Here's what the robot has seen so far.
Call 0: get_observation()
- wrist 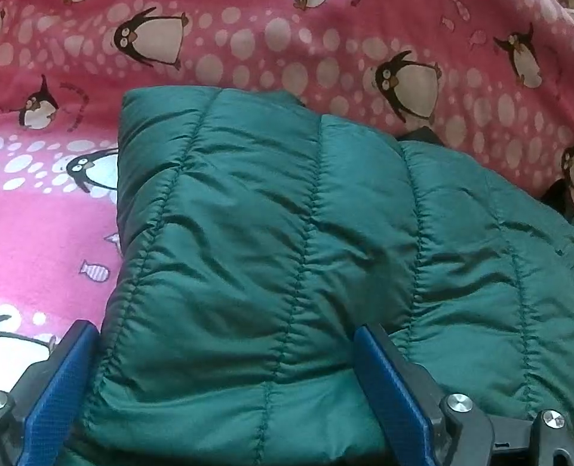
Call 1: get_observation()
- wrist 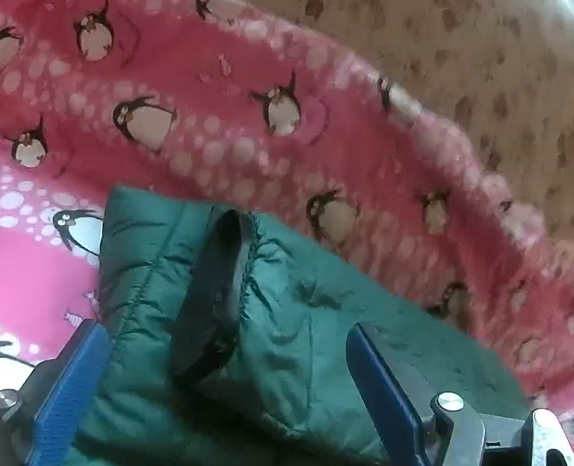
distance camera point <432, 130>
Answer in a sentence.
The scene depth at point <432, 130> is 12 inches.
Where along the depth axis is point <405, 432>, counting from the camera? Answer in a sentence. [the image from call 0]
Seen from the camera, point <405, 432> lies at a depth of 3 inches.
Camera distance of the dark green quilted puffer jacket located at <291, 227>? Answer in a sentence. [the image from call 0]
The dark green quilted puffer jacket located at <291, 227> appears at a camera distance of 4 inches.
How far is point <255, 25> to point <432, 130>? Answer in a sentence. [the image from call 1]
The estimated distance from point <432, 130> to point <255, 25> is 7 inches.
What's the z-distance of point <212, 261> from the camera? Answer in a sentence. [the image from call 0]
The camera is separated from point <212, 261> by 4 inches.
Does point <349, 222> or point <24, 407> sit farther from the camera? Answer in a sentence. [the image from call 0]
Comparing point <349, 222> with point <24, 407>, the object at greater depth is point <349, 222>.
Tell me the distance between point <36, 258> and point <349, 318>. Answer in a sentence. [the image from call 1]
Point <36, 258> and point <349, 318> are 8 inches apart.
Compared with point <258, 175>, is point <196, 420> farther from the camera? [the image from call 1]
No
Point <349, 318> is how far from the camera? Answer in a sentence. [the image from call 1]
Point <349, 318> has a depth from the camera of 9 inches.
